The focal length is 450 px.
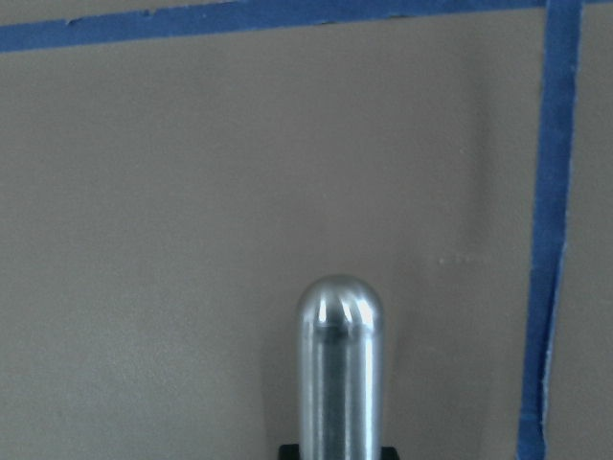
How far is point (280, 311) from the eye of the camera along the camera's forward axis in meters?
0.168

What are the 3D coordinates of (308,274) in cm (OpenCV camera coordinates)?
(0.1, 1.5, 16.3)

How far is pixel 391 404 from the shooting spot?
16.6 centimetres

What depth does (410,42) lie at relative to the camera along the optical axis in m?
0.142

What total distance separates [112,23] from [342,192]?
10.4 cm

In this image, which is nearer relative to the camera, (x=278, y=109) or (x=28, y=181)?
(x=278, y=109)

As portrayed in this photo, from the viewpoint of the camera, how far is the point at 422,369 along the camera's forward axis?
16.0cm

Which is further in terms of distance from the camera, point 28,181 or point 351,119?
point 28,181

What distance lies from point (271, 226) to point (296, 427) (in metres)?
0.081

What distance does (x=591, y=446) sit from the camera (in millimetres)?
153

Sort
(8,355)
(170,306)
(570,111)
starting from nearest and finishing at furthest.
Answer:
(570,111) → (170,306) → (8,355)

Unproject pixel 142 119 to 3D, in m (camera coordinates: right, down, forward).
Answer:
(-0.061, -0.042, 0.166)

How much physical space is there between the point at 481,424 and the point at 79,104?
0.190 meters

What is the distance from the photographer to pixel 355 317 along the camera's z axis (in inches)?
6.03

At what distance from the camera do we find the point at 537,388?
153 millimetres

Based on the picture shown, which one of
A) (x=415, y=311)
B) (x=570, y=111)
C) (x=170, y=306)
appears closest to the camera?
(x=570, y=111)

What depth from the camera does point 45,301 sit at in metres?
0.191

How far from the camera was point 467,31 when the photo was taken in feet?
0.452

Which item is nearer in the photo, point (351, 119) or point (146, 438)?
point (351, 119)

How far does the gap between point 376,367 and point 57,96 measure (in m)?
0.157

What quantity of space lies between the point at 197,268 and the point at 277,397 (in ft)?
0.194

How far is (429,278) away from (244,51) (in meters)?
0.101

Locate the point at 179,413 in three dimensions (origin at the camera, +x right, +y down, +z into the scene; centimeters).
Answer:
(-5.3, 7.6, 18.6)
